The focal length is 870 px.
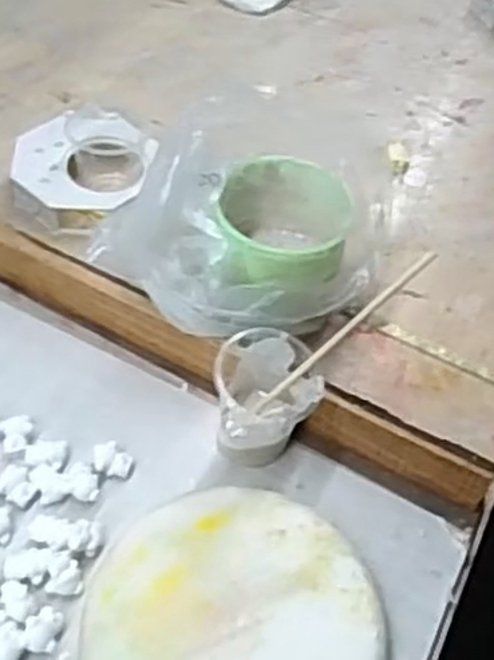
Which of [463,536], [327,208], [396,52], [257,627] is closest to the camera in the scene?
[257,627]

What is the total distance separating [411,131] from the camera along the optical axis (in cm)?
81.7

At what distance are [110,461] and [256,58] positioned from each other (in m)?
0.491

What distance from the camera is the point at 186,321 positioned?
0.575 m

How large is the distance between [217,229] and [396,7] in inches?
20.24

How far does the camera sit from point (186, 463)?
0.567 meters

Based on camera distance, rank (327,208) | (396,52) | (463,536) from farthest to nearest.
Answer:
1. (396,52)
2. (327,208)
3. (463,536)

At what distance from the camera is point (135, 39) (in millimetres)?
868

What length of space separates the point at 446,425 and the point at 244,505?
0.542ft

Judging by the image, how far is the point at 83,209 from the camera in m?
0.688

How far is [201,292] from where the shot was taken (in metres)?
0.574

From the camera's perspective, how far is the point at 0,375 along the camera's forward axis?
588mm

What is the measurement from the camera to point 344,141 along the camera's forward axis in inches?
30.93

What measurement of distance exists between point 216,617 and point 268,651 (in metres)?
0.033

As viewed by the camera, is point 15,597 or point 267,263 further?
point 267,263

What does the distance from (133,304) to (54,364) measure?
67 millimetres

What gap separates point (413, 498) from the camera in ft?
1.853

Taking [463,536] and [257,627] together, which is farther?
[463,536]

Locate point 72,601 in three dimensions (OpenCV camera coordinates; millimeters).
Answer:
(-98, 153, 501)

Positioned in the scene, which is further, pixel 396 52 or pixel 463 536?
pixel 396 52

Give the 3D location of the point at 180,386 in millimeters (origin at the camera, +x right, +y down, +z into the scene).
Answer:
(-46, 38, 601)

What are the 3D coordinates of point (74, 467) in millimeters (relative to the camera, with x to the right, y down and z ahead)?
(-107, 85, 544)

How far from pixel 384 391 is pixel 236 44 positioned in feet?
1.436
